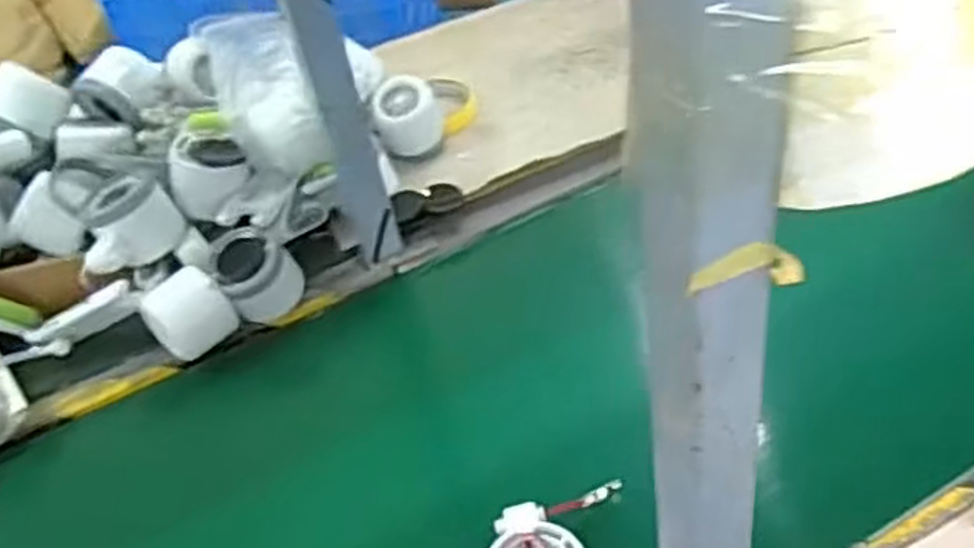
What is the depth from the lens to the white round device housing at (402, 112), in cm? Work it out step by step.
Opposite edges: (406, 74), (406, 160)
Real size across the line of sight ≈ 7.7 cm
Apparent size = 160 − 74 = 86 px
Focal length ≈ 940 px
Distance from the camera = focal length × real size / apparent size = 940 × 7.7 / 86 = 84.2 cm
